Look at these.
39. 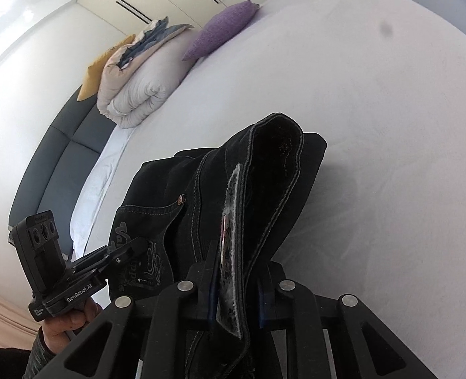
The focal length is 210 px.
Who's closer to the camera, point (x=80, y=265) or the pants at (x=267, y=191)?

pants at (x=267, y=191)

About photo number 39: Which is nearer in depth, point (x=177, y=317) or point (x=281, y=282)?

point (x=177, y=317)

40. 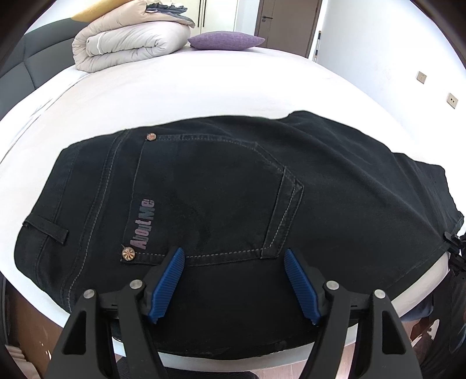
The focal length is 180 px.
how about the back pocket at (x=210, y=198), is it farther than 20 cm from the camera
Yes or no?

No.

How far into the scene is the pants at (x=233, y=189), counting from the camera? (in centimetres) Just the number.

13.9

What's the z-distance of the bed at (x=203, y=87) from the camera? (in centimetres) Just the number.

32.6

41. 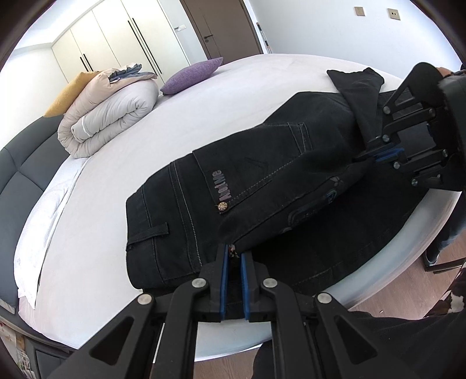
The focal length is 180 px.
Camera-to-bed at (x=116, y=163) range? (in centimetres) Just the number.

49.3

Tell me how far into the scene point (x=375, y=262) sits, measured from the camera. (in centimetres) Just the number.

11.4

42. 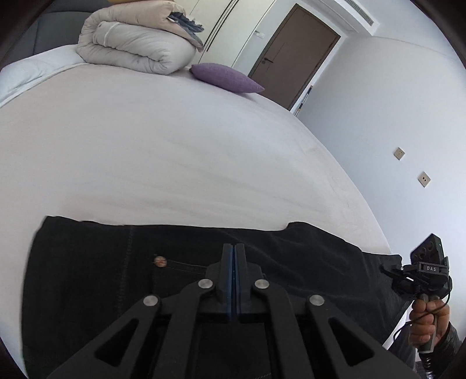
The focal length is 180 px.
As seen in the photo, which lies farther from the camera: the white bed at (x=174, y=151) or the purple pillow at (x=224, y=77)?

purple pillow

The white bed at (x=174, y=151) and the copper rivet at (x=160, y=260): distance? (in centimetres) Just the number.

19.4

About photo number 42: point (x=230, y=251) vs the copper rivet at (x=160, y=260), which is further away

copper rivet at (x=160, y=260)

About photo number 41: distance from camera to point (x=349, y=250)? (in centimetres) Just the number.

12.1

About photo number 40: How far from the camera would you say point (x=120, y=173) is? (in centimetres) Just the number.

13.2

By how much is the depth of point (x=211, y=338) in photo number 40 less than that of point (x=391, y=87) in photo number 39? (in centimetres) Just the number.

6.1

